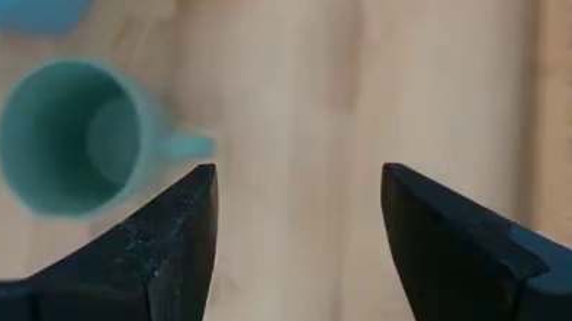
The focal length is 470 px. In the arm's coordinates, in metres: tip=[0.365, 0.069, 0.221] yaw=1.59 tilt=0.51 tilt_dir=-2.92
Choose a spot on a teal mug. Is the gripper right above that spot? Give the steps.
Teal mug: at (77, 140)
Spot straight below the gripper: (311, 171)
Error right in the image ≈ -0.159 m
Error up in the image ≈ 0.021 m
Image right, in the arm's axes = (cos(yaw), sin(yaw)) = (cos(1.59), sin(1.59)) = (-0.019, 1.000)
Image up, in the arm's axes = (-sin(yaw), cos(yaw)) = (-1.000, -0.019)
Move = error right × image right + error up × image up = -0.159 × (-0.019, 1.000) + 0.021 × (-1.000, -0.019) = (-0.018, -0.159) m
New position = tip + move = (0.365, 0.069) + (-0.018, -0.159) = (0.347, -0.090) m
Length of the move = √((-0.018)² + (-0.159)²) = 0.160 m
Lined up (within 0.02 m)? 0.160 ≥ 0.02, so no
